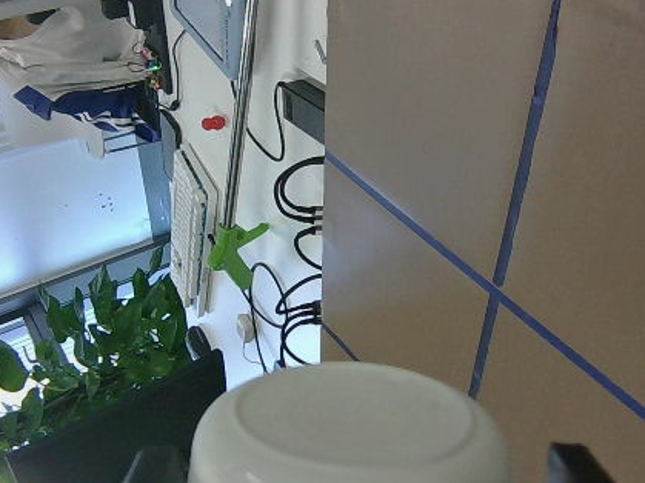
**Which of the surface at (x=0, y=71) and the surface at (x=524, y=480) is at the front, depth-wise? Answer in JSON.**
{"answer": "surface at (x=524, y=480)"}

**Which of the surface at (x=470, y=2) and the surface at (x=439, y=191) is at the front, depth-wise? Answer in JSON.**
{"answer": "surface at (x=470, y=2)"}

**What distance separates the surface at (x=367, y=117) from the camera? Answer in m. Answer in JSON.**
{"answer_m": 0.627}

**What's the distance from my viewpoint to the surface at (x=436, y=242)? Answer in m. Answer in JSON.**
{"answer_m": 0.610}

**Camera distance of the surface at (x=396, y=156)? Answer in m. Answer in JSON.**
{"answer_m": 0.610}

